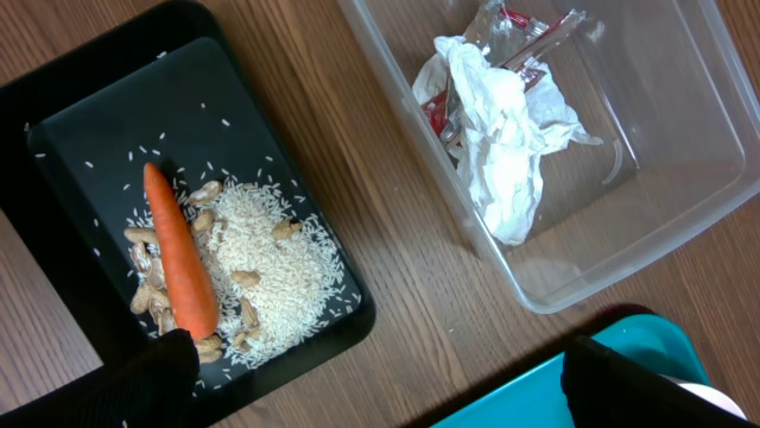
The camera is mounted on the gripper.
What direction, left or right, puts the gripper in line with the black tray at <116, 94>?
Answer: left
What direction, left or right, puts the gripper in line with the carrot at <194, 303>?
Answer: left
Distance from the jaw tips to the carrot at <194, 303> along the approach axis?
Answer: around 15.3 cm
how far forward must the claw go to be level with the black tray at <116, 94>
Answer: around 23.1 cm
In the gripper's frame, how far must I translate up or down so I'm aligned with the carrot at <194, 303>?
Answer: 11.0 cm down
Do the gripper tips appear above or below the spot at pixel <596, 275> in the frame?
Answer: below
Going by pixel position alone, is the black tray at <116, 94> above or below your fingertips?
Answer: above
